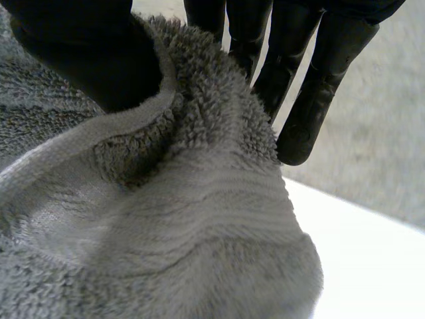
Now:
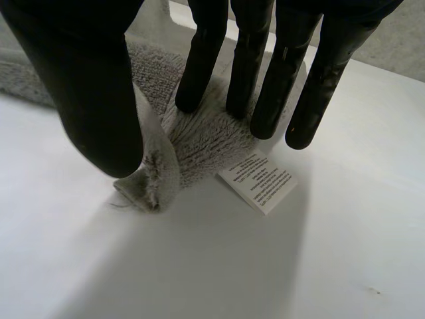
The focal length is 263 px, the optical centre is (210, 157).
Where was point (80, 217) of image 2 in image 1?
out of view
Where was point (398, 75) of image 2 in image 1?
[411, 229]
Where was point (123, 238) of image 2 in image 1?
out of view
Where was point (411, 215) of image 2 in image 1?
out of view
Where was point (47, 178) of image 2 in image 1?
out of view
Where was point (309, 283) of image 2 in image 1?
out of view
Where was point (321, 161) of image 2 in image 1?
out of view
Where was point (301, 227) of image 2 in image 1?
out of view
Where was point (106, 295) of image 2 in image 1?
out of view
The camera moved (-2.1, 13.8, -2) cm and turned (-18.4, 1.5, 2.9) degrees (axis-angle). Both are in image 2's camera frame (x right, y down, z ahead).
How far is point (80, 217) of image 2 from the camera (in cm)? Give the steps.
In image 1: out of view, so can't triangulate
Depth by eye ≈ 17.6 cm
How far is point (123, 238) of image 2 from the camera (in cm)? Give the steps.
In image 1: out of view, so can't triangulate
Depth by eye ≈ 17.2 cm
